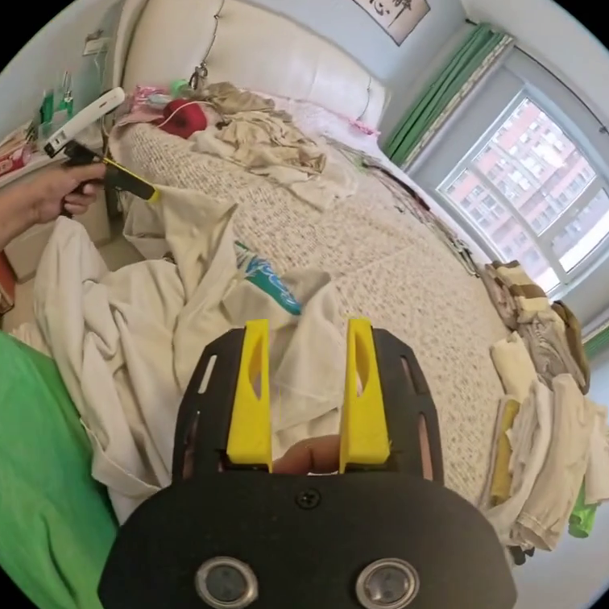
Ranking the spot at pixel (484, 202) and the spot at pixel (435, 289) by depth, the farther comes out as the spot at pixel (484, 202).
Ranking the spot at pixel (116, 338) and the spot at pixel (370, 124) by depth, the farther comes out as the spot at pixel (370, 124).
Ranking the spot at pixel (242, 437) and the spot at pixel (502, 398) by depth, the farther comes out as the spot at pixel (502, 398).
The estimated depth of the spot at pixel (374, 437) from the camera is 5.9 centimetres.
